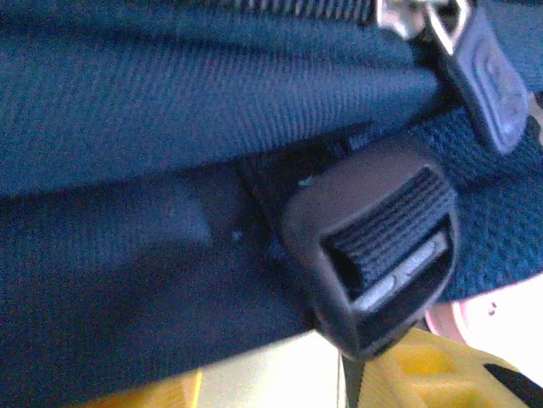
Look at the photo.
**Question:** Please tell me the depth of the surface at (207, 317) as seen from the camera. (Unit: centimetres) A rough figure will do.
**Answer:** 6 cm

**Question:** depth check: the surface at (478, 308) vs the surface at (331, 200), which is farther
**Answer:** the surface at (478, 308)

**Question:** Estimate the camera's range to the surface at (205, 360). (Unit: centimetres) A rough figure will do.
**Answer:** 6 cm

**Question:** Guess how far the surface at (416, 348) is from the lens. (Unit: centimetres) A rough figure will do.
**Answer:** 7 cm

